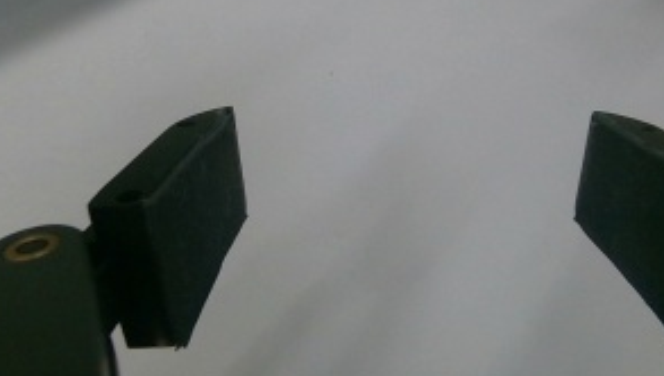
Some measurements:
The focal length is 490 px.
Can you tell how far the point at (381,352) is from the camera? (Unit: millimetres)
155 mm.
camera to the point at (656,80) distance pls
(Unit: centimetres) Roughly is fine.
Somewhere near 21 cm.
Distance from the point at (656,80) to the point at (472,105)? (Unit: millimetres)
That's roughly 94 mm.
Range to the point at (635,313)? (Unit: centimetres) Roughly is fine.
Maybe 16 cm.
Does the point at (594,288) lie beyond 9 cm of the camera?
yep
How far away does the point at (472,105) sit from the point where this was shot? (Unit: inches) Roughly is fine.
The camera is 8 in from the point at (472,105).
